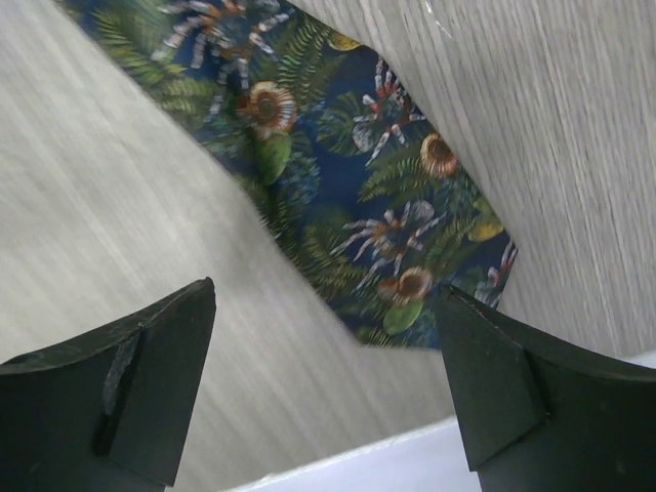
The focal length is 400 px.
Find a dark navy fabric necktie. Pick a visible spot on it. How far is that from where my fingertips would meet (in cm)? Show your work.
Where the fingertips would meet: pixel (322, 294), depth ~ 14.9 cm
Dark navy fabric necktie: pixel (361, 192), depth ~ 16.1 cm
Forward = object depth - fingertip depth = 16.1 - 14.9 = 1.2 cm
Right of the fingertips ~ 1.5 cm
Down from the fingertips ~ -3.9 cm
Total distance = sqrt(forward**2 + right**2 + down**2) = sqrt(1.2**2 + 1.5**2 + (-3.9)**2) = 4.3 cm
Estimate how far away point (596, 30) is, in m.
0.138
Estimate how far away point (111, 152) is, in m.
0.154
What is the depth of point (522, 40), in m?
0.140
